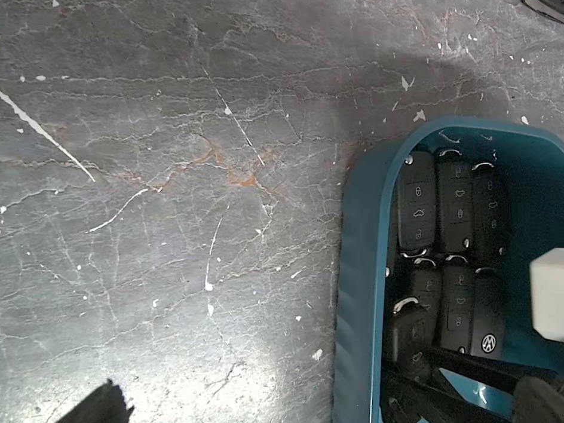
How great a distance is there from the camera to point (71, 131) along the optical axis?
0.678 feet

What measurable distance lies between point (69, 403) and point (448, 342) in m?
0.23

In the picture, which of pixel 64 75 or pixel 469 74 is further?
pixel 469 74

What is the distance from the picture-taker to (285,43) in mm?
239

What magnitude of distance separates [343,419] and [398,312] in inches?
2.58

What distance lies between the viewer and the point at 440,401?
190 millimetres

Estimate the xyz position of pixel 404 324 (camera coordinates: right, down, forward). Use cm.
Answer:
(7.4, 6.2, 23.7)

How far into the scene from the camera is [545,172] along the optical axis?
26.3 cm

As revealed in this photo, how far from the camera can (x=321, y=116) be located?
251 mm

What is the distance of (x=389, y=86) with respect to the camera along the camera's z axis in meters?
0.27

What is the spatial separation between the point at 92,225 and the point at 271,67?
0.13 m

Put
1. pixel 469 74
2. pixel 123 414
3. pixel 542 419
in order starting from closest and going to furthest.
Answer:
pixel 542 419 → pixel 123 414 → pixel 469 74

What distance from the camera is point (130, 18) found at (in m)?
0.21

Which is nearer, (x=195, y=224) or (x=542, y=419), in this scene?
(x=542, y=419)

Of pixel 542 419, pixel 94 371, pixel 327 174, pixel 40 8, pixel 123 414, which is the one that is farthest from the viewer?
pixel 327 174

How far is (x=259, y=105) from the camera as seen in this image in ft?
0.78

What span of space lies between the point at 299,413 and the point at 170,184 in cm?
15.6

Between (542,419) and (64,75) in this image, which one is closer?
(542,419)

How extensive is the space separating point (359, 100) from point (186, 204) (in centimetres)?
12.7

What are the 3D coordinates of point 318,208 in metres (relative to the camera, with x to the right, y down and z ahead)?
(0.025, -0.002, 0.256)

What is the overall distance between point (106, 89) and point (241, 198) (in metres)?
0.09

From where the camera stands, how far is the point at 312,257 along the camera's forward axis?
258mm

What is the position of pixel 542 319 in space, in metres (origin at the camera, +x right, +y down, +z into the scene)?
(0.111, 0.043, 0.164)
